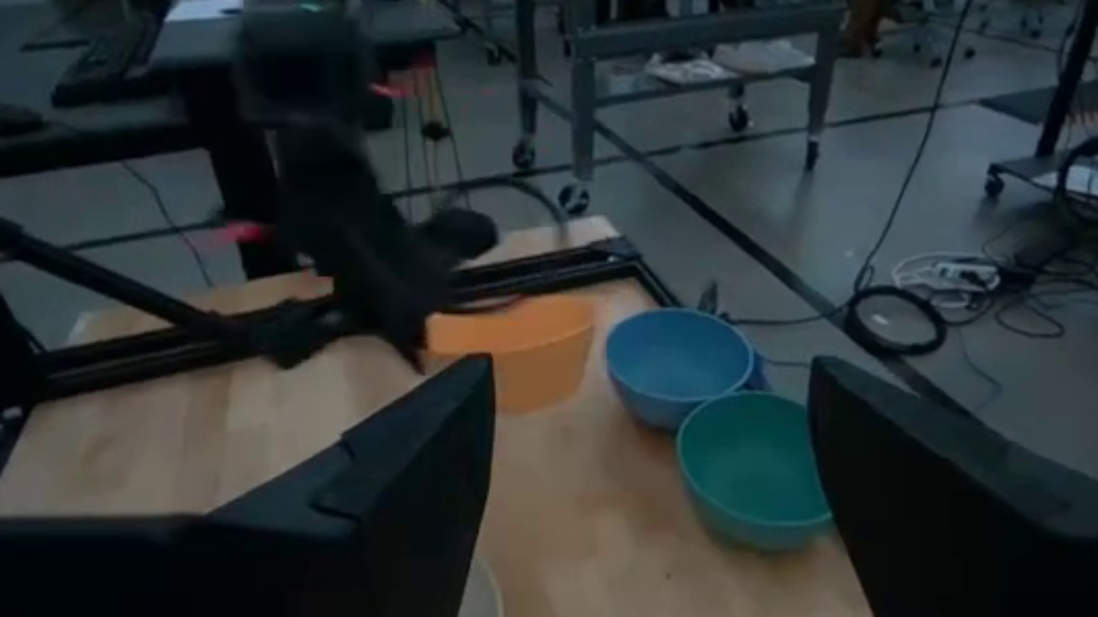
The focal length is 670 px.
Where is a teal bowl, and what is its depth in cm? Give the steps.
Location: (746, 442)
Opposite edges: (732, 394), (769, 550)
Size in pixels = √((769 - 732)² + (550 - 394)²) = 160 px
Real size ≈ 14.2 cm
Depth = focal length × real size / size in pixels = 670 × 14.2 / 160 = 59.5 cm
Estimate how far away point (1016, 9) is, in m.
5.21
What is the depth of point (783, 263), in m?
2.43
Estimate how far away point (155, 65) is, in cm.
89.7
